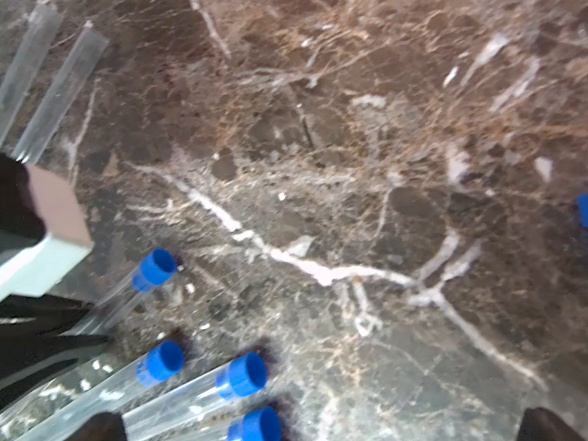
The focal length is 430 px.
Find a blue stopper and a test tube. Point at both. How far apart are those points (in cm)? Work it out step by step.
Blue stopper: at (254, 436), depth ~ 17.4 cm
Test tube: at (140, 375), depth ~ 20.7 cm
Gap across the image ~ 6.1 cm
Depth gap = 20.7 - 17.4 = 3.3 cm
Straight-line distance = sqrt(gap across the image**2 + depth gap**2) = sqrt(6.1**2 + 3.3**2) = 6.9 cm
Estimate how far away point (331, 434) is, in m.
0.175
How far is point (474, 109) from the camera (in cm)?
17.0
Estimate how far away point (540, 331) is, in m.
0.149
